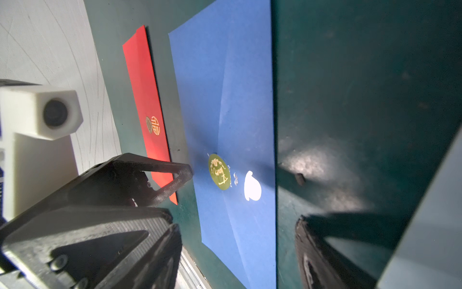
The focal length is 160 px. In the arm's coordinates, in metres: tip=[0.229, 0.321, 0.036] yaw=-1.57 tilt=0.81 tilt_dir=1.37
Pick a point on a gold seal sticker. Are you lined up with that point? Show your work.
Gold seal sticker: at (219, 170)
Spot straight below the gripper: (263, 210)
Error right in the picture ≈ -0.048 m
Error up in the picture ≈ 0.012 m
Picture right, in the arm's axes = (cos(yaw), sin(yaw)) = (cos(-1.57), sin(-1.57)) = (0.001, -1.000)
Picture up, in the arm's axes = (-sin(yaw), cos(yaw)) = (1.000, 0.001)
Move = error right × picture right + error up × picture up = -0.048 × (0.001, -1.000) + 0.012 × (1.000, 0.001) = (0.012, 0.048) m
New position = tip + move = (0.229, 0.321) + (0.012, 0.048) = (0.241, 0.369) m
Distance to move = √(0.012² + 0.048²) = 0.049 m
Lined up (within 0.02 m)? 0.049 ≥ 0.02, so no
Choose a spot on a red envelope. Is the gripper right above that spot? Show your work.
Red envelope: at (137, 53)
Spot straight below the gripper: (263, 210)
Error right in the picture ≈ -0.213 m
Error up in the picture ≈ 0.115 m
Picture right, in the arm's axes = (cos(yaw), sin(yaw)) = (cos(-1.57), sin(-1.57)) = (0.001, -1.000)
Picture up, in the arm's axes = (-sin(yaw), cos(yaw)) = (1.000, 0.001)
Move = error right × picture right + error up × picture up = -0.213 × (0.001, -1.000) + 0.115 × (1.000, 0.001) = (0.115, 0.213) m
New position = tip + move = (0.229, 0.321) + (0.115, 0.213) = (0.344, 0.534) m
Distance to move = √(0.115² + 0.213²) = 0.242 m
Lined up (within 0.02 m)? 0.242 ≥ 0.02, so no
